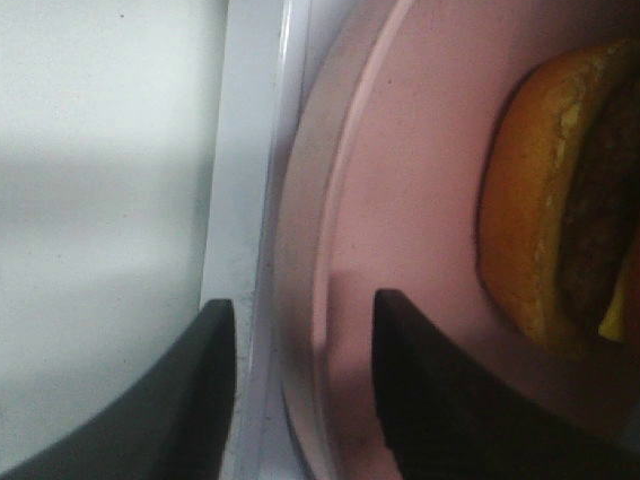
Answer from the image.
- What is the remaining forward travel for the fingers to reach the pink plate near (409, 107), in inches?
- 2.6 inches
- What is the remaining forward travel for the fingers to reach the burger, in inches?
- 2.5 inches
- Say whether the pink plate is left of the gripper.
- No
- The burger, left or right of the fingertips, and how much, in inches?
- Right 2.8 inches
- In its own camera frame, must the tool tip rise or drop to point straight at the burger?
- Up
